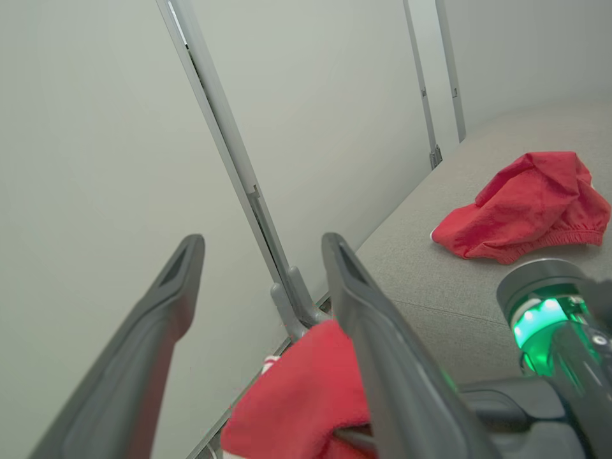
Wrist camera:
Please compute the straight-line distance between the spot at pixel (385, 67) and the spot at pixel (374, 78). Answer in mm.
about 96 millimetres
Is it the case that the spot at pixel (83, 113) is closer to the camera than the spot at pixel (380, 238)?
yes
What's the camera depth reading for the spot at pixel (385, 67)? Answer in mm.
about 1201 millimetres
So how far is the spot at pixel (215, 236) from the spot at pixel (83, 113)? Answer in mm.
about 344 millimetres
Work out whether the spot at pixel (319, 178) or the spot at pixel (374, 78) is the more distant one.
the spot at pixel (374, 78)
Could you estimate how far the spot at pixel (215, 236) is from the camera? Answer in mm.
about 685 millimetres
